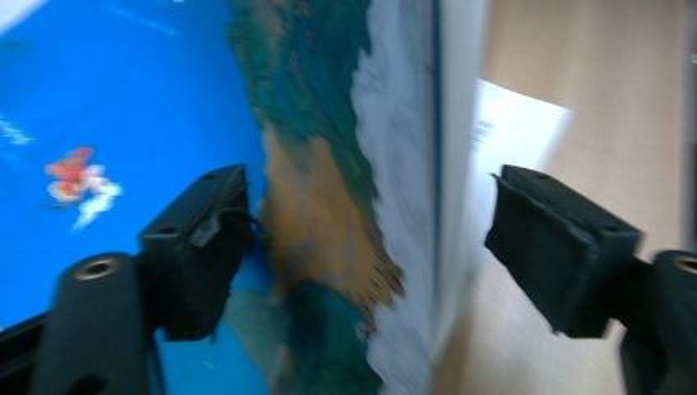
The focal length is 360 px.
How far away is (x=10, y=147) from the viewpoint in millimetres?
141

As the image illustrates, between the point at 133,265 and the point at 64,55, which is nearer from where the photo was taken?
the point at 133,265

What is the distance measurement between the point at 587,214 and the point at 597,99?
0.115m

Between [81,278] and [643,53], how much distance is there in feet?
0.746

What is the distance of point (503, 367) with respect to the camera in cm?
11.5

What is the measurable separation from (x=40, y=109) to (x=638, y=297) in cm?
20.8

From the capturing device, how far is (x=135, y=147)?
13.7 centimetres

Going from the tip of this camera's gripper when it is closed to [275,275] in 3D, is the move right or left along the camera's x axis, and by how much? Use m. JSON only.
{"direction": "left", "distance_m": 0.028}

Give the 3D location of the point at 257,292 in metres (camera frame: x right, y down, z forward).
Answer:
(-0.029, 0.030, 0.115)

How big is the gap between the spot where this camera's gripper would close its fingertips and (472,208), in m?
0.051

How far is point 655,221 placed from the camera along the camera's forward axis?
0.132 meters

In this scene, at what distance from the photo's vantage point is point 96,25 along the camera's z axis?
165 millimetres

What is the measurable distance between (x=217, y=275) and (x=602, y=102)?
171 mm

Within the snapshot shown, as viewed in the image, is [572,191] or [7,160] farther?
[7,160]

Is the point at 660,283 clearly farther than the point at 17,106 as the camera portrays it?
No

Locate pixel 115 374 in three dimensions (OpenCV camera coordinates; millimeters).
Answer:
(-30, 23, 46)

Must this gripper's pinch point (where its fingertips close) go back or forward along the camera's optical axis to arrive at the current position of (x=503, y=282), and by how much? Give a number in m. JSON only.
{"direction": "forward", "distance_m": 0.019}

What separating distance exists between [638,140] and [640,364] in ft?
0.397

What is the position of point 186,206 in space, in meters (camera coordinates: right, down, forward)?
(-0.036, 0.002, 0.079)

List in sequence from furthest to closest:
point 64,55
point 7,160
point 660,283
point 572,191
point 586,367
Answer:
1. point 64,55
2. point 7,160
3. point 586,367
4. point 572,191
5. point 660,283

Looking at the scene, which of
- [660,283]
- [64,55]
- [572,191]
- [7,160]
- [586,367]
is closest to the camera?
[660,283]

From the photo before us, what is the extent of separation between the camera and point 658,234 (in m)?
0.129

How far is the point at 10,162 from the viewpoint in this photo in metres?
0.139

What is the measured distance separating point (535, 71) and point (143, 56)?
0.178 meters

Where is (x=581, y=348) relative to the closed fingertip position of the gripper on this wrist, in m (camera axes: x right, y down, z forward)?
(0.071, 0.054, 0.008)

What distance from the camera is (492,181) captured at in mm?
144

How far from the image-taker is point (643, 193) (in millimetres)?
137
